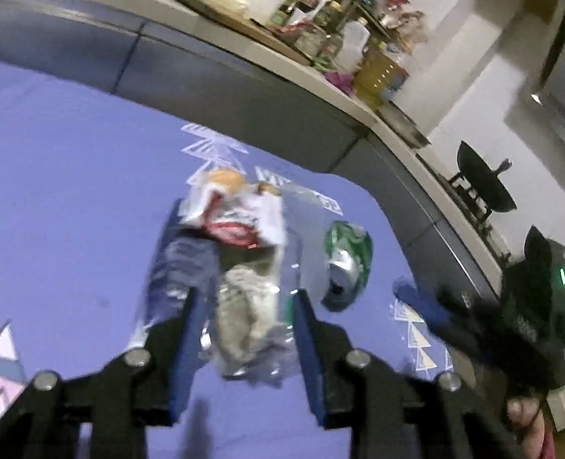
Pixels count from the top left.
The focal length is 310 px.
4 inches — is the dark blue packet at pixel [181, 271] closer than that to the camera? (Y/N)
N
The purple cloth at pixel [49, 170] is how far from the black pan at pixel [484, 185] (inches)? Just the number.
42.0
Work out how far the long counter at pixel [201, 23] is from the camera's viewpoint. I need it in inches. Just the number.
18.4
